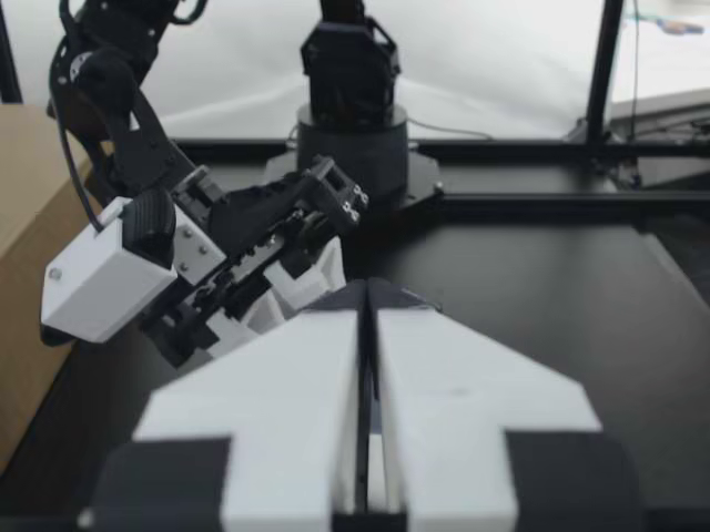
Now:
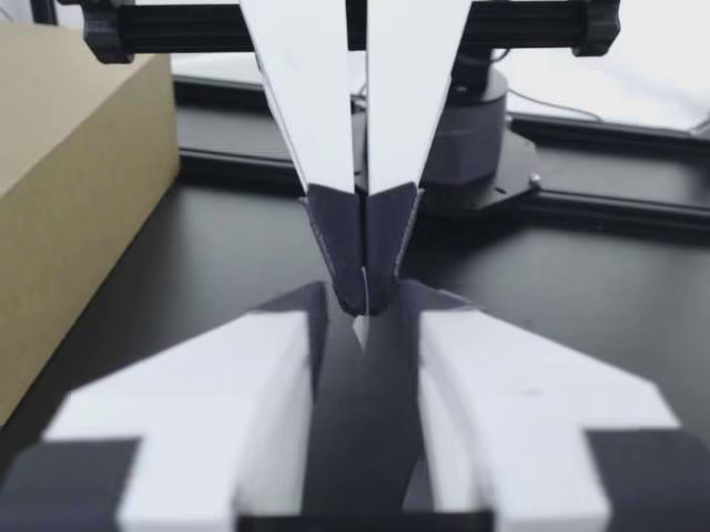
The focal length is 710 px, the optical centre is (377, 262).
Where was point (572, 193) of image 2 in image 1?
[470, 194]
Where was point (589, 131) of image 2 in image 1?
[481, 147]
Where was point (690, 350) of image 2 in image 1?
[568, 294]
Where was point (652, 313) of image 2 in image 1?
[538, 272]
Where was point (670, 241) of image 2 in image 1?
[550, 221]
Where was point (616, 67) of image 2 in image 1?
[499, 94]
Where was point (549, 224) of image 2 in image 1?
[455, 220]
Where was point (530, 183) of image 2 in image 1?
[435, 189]
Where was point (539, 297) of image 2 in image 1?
[450, 272]
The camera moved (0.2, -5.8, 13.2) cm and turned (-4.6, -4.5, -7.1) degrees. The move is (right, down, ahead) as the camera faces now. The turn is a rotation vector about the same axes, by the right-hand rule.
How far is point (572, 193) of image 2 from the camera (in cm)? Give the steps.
Same point in image 1: (470, 194)
Lens distortion: small
With the camera's turn undone = (470, 194) rotated by (4.6, 4.5, 7.1) degrees = (540, 151)
Shift in y = 151 - 193 = -42 px
Pixels from centre = 151 - 262 = -111 px
Depth = (focal length * move down - pixels from centre * move ahead) / shift = (710 * (-5.8) - (-111) * 13.2) / (-42) = (-4118 - (-1465.2)) / (-42) = -2652.8 / (-42) = 63.2 cm
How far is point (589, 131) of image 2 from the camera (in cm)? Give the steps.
Same point in image 1: (481, 147)
Lens distortion: small
With the camera's turn undone = (481, 147) rotated by (4.6, 4.5, 7.1) degrees = (558, 103)
Shift in x = 558 - 589 = -31 px
Pixels from centre = 558 - 377 = 181 px
Depth = (focal length * move right - pixels from centre * move ahead) / shift = (710 * 0.2 - 181 * 13.2) / (-31) = (142 - 2389.2) / (-31) = -2247.2 / (-31) = 72.5 cm
